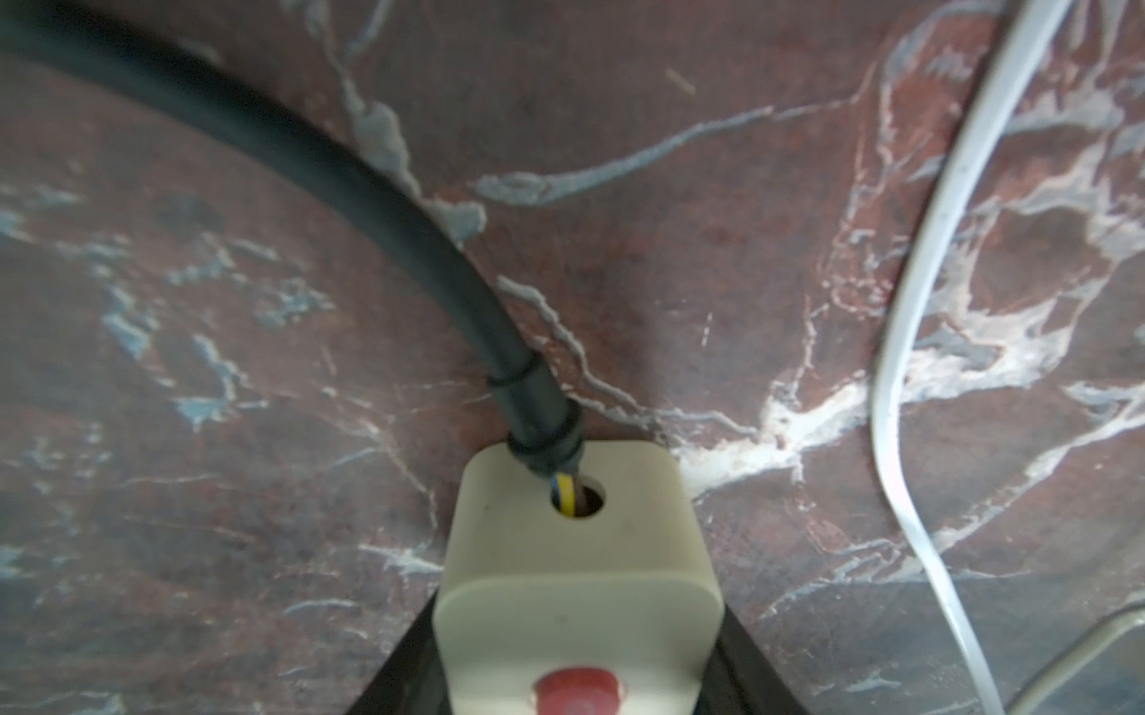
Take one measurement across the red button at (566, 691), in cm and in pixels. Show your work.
Physical size ≈ 1.4 cm
Edges: (535, 691), (619, 691)
Size in the image = 619 − 535 = 84 px
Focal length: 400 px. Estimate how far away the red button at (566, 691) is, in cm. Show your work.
Depth = focal length × physical size / size in the image = 400 × 1.4 / 84 = 6.7 cm
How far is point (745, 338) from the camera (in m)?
0.080
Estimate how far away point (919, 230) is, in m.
0.074
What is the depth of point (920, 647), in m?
0.148
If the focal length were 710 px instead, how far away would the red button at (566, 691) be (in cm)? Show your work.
Depth = focal length × physical size / size in the image = 710 × 1.4 / 84 = 11.8 cm
